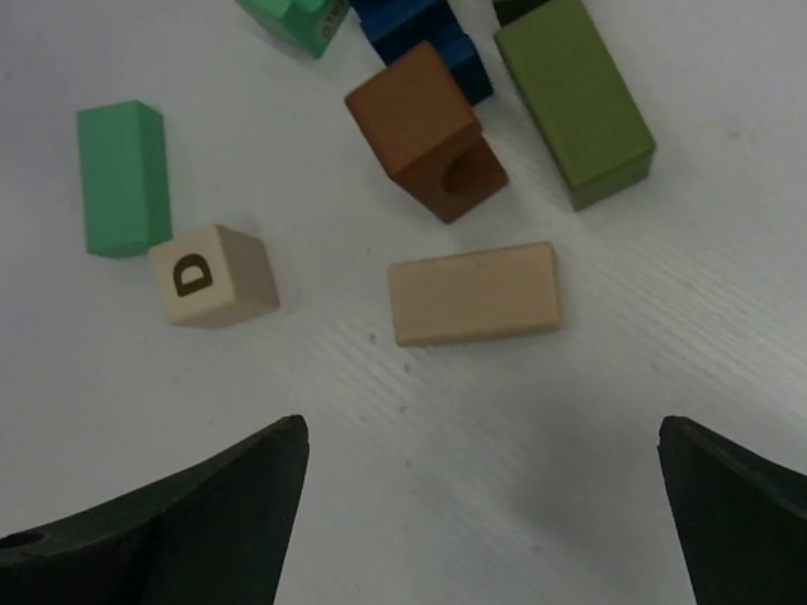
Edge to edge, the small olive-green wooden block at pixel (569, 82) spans 0.029 metres.
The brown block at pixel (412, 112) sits 0.163 metres from the camera.
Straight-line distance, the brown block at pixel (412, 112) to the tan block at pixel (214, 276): 0.094 metres.
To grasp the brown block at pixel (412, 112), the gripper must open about 0.028 metres.
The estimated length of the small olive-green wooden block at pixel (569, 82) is 0.062 metres.
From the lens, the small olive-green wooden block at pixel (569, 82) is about 0.183 metres away.
